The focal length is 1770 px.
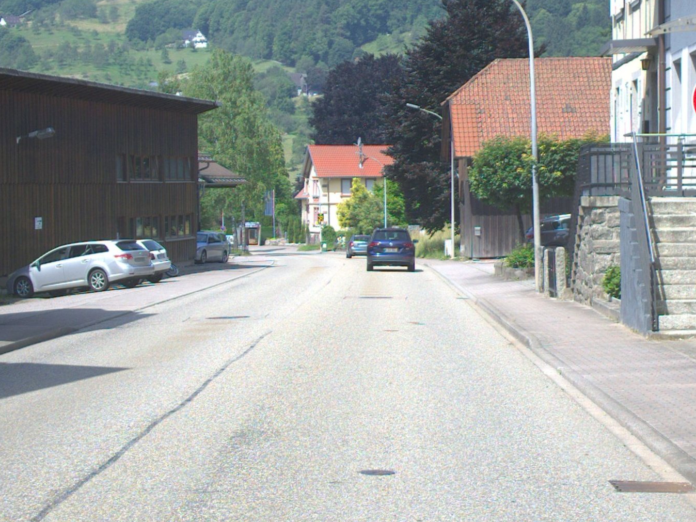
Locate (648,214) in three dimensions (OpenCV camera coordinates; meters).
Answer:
(4.29, -0.66, 25.17)

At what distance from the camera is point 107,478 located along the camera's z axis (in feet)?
34.8

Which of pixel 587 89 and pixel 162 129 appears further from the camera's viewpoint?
pixel 587 89

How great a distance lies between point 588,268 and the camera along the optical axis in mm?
34449

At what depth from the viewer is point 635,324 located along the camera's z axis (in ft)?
85.3

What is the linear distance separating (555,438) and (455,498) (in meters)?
3.17

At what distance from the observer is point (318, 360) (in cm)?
2070

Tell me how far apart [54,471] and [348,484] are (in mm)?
1943

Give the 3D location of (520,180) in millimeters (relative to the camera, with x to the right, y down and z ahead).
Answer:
(4727, -2179, 48392)

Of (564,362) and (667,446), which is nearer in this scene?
(667,446)

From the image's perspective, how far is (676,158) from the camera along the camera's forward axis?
31.0m

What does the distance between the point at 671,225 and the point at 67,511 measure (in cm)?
1682

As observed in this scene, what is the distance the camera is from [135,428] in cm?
1342

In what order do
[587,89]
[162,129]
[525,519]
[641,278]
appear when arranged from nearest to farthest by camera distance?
[525,519]
[641,278]
[162,129]
[587,89]

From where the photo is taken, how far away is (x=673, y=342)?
892 inches

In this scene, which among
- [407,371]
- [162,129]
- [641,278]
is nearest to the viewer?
[407,371]

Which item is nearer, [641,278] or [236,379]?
[236,379]

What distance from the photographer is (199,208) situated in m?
75.5

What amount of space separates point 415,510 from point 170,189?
205 feet

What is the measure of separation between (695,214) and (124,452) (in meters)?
14.9

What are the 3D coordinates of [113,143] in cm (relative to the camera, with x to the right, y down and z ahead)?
(-863, -430, 6524)

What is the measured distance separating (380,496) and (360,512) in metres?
0.62

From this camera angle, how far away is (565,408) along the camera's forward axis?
1547 cm
